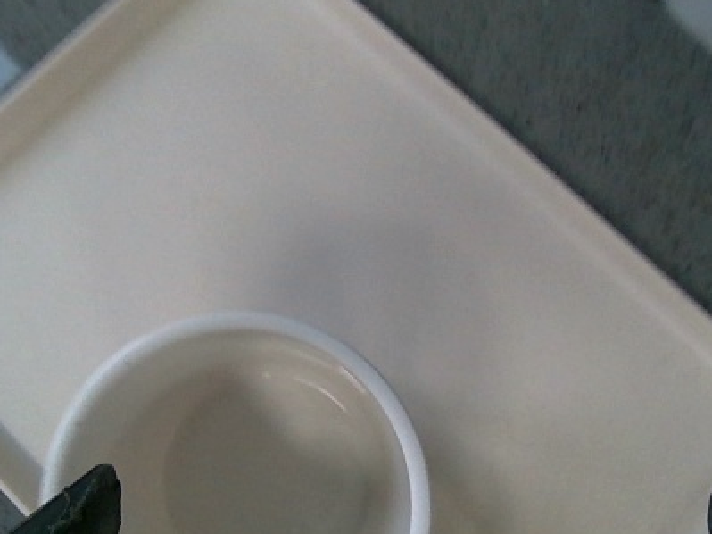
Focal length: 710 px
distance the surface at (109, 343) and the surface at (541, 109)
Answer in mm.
roughly 195 mm
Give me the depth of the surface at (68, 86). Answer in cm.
roughly 28.7 cm
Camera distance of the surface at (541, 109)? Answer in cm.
roughly 29.8 cm
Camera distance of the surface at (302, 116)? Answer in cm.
roughly 29.1 cm
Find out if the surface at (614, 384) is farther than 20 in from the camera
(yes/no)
no
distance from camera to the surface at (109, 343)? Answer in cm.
roughly 26.5 cm
